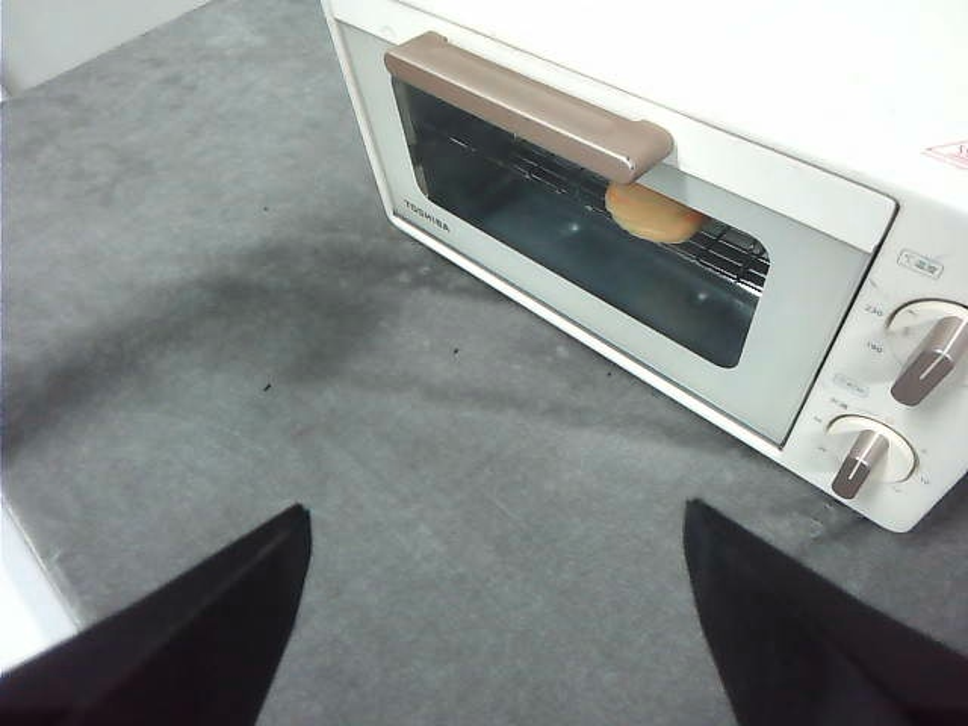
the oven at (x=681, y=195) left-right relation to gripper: Right
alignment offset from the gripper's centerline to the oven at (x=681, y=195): Right: 74mm and up: 35mm
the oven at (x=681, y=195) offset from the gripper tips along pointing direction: 177mm
